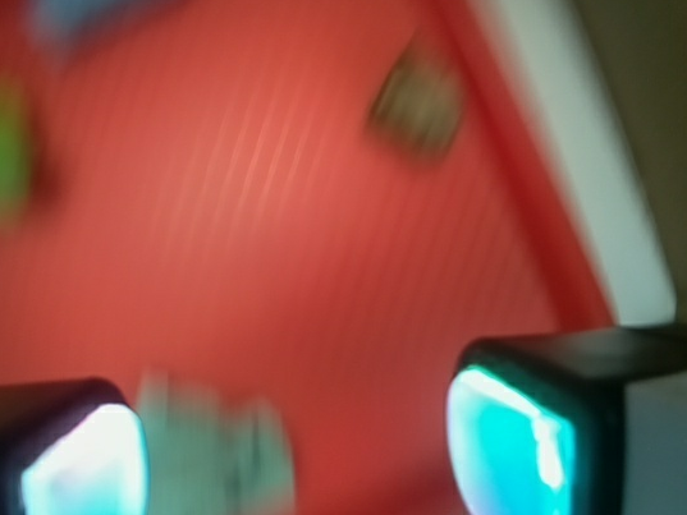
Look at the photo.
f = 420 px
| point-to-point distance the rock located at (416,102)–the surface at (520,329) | 0.110 m |
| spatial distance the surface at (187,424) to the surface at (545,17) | 0.246 m |
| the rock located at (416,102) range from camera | 0.177 m |
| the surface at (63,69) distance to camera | 0.169 m |
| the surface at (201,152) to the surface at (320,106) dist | 0.056 m |
